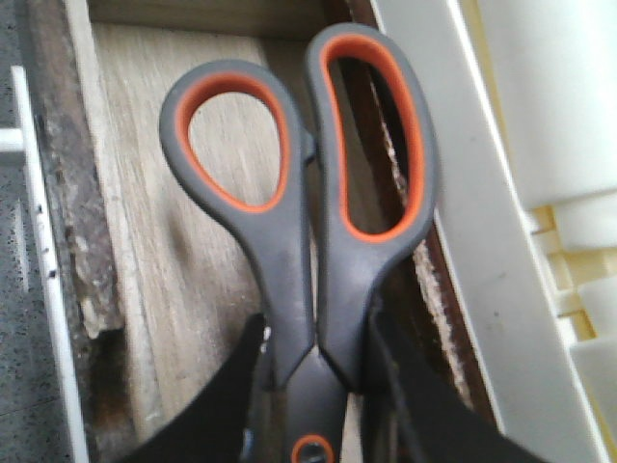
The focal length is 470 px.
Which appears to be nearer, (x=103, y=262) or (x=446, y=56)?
(x=103, y=262)

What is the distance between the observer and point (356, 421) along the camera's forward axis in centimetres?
13.6

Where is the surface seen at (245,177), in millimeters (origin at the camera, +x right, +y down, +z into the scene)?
(-29, -19, 206)

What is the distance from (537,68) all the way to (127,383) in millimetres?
130

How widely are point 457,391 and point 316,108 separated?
8.9cm

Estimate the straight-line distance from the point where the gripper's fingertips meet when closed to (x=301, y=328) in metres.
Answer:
0.006

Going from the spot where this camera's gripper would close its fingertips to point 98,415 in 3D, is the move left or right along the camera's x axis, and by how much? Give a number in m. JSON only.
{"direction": "left", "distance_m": 0.053}

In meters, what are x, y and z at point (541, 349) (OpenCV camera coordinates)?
(0.059, 0.033, 0.122)

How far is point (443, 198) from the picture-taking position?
0.14 metres

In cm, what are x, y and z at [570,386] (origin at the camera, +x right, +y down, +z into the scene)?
(6.3, 4.0, 11.6)

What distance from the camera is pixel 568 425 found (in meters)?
0.12

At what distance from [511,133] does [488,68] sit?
0.063 feet

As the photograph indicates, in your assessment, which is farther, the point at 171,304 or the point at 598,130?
the point at 171,304

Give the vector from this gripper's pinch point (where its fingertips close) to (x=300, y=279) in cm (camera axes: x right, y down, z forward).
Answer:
(-0.4, -1.7, 0.4)

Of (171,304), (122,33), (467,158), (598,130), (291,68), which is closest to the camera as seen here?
(598,130)

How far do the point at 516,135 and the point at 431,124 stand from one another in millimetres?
24

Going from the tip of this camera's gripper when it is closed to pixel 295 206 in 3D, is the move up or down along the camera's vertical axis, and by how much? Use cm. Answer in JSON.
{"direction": "up", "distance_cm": 3.6}

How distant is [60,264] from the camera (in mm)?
121

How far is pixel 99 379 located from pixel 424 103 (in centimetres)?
11.6

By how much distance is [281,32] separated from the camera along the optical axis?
23.8 centimetres

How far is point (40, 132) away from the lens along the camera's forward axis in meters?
0.12

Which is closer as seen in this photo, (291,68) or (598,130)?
(598,130)

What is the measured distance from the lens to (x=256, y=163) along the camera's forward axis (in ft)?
0.69

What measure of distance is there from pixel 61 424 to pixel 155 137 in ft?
0.56

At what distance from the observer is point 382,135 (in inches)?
5.78

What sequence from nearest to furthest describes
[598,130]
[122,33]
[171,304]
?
[598,130], [171,304], [122,33]

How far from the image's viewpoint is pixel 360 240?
127mm
